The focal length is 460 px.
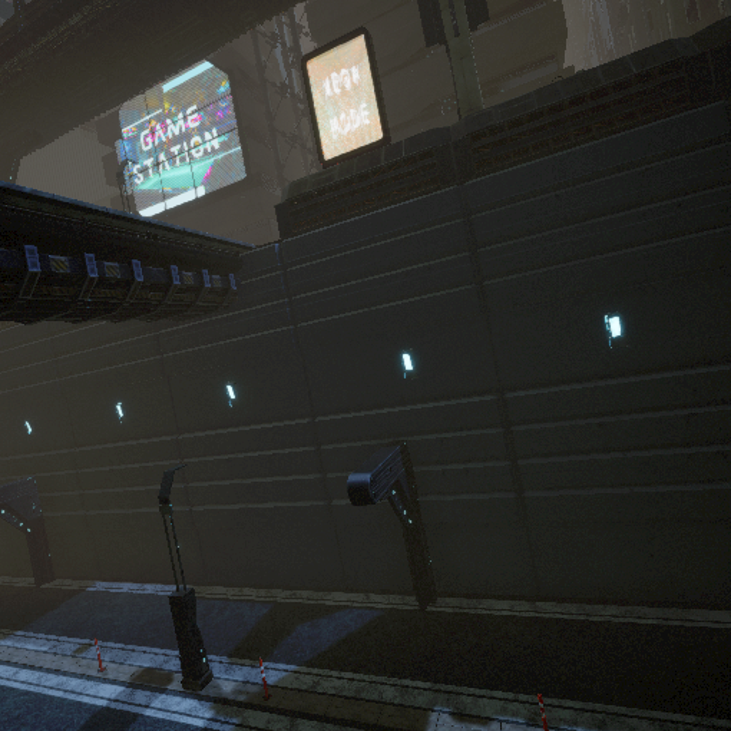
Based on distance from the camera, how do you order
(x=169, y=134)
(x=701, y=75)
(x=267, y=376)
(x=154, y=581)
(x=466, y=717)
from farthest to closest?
(x=169, y=134) → (x=154, y=581) → (x=267, y=376) → (x=701, y=75) → (x=466, y=717)

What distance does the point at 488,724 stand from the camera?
9592 millimetres

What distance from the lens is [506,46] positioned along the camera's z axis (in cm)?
2189

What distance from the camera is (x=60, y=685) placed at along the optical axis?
1274cm

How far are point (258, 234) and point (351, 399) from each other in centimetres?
1801

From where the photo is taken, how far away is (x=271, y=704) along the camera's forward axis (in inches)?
430

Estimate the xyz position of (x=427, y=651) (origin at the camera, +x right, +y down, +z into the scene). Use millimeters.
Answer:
(1530, 7301, 12040)

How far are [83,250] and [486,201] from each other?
10277mm

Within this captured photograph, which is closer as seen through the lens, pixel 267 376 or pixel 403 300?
pixel 403 300

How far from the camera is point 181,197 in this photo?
28.5m

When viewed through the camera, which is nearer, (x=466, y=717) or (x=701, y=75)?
(x=466, y=717)

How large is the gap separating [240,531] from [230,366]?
6179 mm

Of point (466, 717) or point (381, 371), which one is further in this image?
point (381, 371)

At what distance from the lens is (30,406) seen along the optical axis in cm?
2028

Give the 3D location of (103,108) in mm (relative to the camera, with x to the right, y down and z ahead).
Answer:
(-14111, -13834, 23326)

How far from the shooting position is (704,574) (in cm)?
1222

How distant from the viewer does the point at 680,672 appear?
33.8 ft

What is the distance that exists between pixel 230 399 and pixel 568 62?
66006 mm

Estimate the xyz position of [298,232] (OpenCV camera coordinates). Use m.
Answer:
(-2.33, -4.53, 15.41)

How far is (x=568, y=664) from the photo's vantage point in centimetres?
1095

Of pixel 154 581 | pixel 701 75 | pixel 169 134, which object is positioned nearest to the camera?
pixel 701 75

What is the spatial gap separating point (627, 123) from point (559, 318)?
5.04 meters

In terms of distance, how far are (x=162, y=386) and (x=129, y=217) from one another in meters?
8.64
